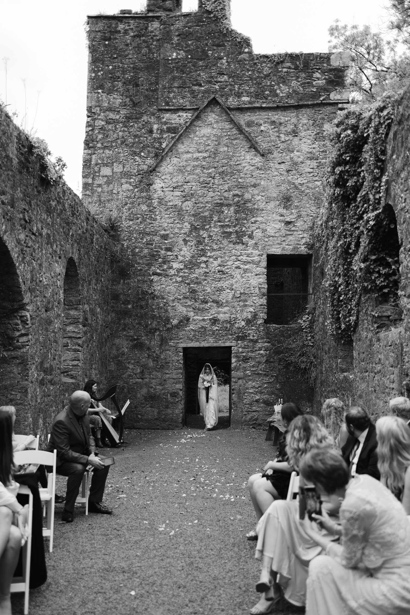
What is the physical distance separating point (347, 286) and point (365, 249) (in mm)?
1294

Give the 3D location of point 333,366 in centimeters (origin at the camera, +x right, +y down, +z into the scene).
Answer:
(211, 98, 945)

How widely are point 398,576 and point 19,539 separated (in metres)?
1.88

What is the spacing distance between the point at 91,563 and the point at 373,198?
4.95 m

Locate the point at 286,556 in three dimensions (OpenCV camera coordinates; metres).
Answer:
(0.45, 1.38, 3.19)

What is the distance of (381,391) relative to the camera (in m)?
6.53

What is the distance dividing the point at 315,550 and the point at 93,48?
12630mm

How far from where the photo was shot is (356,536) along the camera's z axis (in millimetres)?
2350

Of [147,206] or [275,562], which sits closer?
[275,562]

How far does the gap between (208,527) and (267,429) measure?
6413 mm

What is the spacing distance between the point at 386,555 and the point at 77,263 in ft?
26.9

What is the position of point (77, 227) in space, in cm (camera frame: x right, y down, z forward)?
(-218, -136, 977)

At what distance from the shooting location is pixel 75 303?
10.1m

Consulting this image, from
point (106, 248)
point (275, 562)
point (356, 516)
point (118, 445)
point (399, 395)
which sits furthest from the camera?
point (106, 248)

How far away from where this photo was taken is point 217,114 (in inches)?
505

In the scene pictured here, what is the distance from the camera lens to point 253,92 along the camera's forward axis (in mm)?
12820

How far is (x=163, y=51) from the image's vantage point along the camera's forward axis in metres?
13.0

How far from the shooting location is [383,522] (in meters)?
2.34

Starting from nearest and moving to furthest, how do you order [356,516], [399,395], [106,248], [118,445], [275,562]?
1. [356,516]
2. [275,562]
3. [399,395]
4. [118,445]
5. [106,248]

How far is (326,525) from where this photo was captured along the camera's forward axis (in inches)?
104

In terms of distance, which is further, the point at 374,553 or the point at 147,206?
the point at 147,206

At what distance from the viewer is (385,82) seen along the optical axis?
12609mm

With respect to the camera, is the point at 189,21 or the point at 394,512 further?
the point at 189,21
